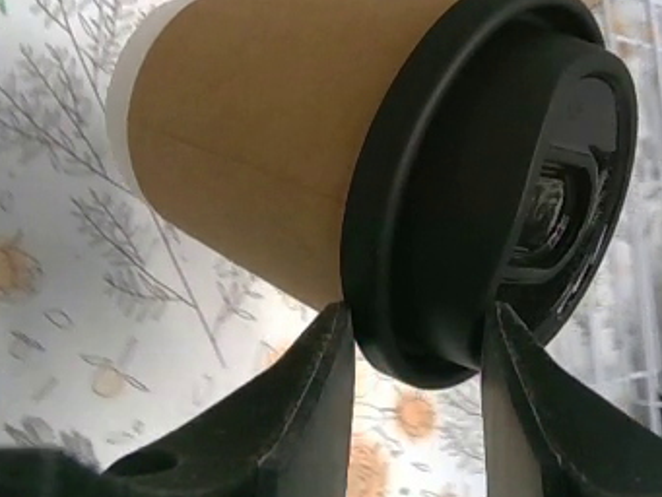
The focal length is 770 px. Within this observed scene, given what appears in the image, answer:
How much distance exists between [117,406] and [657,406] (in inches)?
11.23

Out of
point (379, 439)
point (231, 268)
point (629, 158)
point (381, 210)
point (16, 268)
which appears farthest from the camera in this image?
point (379, 439)

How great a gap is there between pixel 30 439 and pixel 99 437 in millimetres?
21

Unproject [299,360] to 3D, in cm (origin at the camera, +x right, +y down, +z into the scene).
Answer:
(-0.4, 1.6, 11.1)

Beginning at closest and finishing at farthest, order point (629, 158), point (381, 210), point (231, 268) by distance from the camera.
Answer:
point (381, 210), point (629, 158), point (231, 268)

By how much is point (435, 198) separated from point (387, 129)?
0.015 metres

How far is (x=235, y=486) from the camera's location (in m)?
0.062

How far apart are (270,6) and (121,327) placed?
13.2 centimetres

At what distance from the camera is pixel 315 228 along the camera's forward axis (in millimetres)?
146

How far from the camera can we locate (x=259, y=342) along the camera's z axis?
0.954 feet

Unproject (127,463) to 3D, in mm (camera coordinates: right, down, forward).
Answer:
(-19, 20, 76)

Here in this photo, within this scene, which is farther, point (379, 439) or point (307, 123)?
point (379, 439)

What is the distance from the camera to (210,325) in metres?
0.281

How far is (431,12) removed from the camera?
0.475ft

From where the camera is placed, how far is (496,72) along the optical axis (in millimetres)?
134

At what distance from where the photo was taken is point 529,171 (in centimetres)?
12.5

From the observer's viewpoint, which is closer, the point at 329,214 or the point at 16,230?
the point at 329,214

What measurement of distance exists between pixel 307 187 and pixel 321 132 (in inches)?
0.41

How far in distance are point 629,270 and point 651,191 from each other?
2.34 inches

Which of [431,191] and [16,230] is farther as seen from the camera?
[16,230]

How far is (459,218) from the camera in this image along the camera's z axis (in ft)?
0.427

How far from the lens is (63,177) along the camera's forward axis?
0.843ft

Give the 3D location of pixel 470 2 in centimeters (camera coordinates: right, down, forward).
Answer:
(2.6, -4.6, 13.8)
